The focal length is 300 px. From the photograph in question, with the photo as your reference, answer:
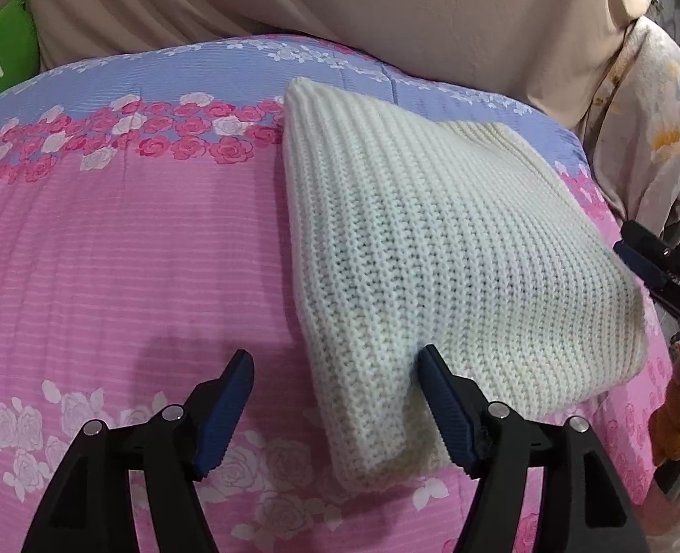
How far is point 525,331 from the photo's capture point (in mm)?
130

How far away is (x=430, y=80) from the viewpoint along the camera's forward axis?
1.585 feet

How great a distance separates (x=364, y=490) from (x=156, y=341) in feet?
0.397

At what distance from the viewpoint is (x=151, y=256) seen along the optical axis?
152 mm

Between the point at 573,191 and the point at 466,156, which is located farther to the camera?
the point at 573,191

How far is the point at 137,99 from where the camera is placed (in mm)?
232

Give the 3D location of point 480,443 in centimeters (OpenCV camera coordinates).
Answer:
(3.8, 4.5, 6.6)

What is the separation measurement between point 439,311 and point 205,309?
116 mm

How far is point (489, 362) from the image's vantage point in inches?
4.88

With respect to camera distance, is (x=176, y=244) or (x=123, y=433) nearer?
(x=123, y=433)

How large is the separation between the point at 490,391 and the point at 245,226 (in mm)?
166

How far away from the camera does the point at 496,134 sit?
0.224 metres

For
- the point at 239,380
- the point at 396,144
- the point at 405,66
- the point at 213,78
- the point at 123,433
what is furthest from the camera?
the point at 405,66

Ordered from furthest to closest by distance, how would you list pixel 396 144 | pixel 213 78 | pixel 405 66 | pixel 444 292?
pixel 405 66
pixel 213 78
pixel 396 144
pixel 444 292

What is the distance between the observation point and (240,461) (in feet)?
0.366

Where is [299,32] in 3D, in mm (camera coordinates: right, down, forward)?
(-68, -426, 395)

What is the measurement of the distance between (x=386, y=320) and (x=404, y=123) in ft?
0.421

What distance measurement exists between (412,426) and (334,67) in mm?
433

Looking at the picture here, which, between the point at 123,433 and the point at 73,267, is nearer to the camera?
the point at 123,433

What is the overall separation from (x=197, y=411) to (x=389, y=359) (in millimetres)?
73

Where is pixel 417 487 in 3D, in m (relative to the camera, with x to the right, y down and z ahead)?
(0.041, 0.108, 0.123)

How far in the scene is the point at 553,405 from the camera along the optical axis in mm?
118

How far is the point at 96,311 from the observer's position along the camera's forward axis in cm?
12.5
